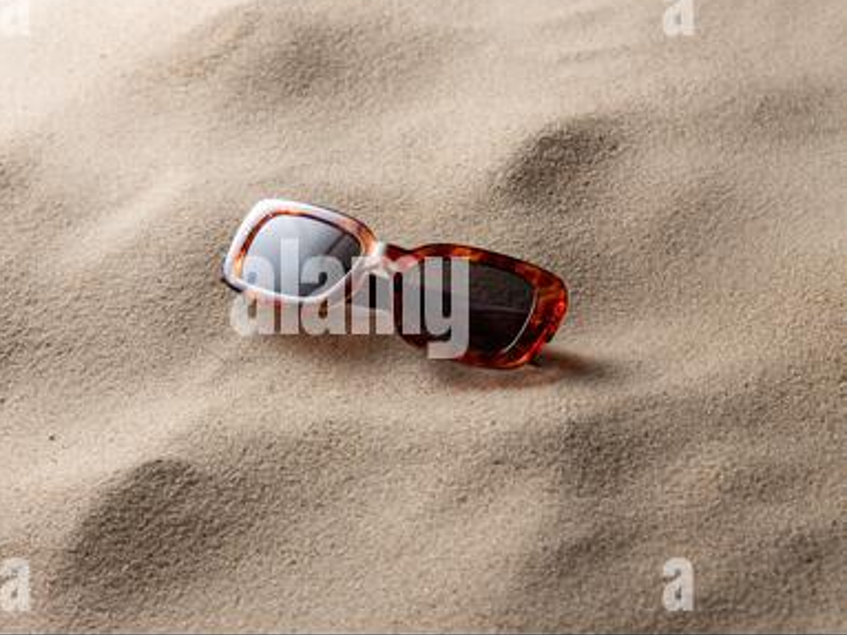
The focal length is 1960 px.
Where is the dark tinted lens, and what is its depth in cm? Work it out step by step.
Location: (483, 302)
Edges: (403, 286), (529, 315)
Size in pixels = √((529 - 403)² + (315 - 286)²) = 129 px
Actual size ≈ 5.2 cm
Depth = focal length × actual size / size in pixels = 1960 × 5.2 / 129 = 79.0 cm
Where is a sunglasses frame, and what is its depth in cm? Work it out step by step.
Location: (392, 266)
Edges: (237, 235), (560, 319)
Size in pixels = √((560 - 237)² + (319 - 235)²) = 334 px
Actual size ≈ 13.3 cm
Depth = focal length × actual size / size in pixels = 1960 × 13.3 / 334 = 78.0 cm
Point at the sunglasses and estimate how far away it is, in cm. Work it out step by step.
Location: (361, 257)
Edges: (233, 240), (560, 319)
Size in pixels = √((560 - 233)² + (319 - 240)²) = 336 px
Actual size ≈ 13.8 cm
Depth = focal length × actual size / size in pixels = 1960 × 13.8 / 336 = 80.5 cm
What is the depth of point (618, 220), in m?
0.826
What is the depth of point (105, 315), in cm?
80.3
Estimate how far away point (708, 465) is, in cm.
72.7
